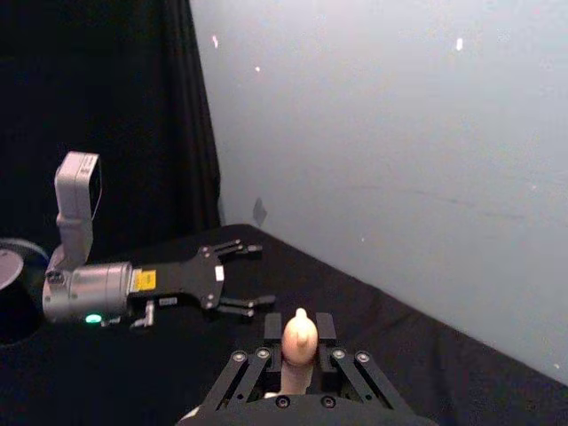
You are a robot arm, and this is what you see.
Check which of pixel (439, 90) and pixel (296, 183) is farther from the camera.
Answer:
pixel (296, 183)
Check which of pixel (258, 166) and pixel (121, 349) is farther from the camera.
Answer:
pixel (258, 166)
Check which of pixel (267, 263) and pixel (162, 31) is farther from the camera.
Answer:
pixel (162, 31)
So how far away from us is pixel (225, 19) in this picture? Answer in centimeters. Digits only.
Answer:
76.8
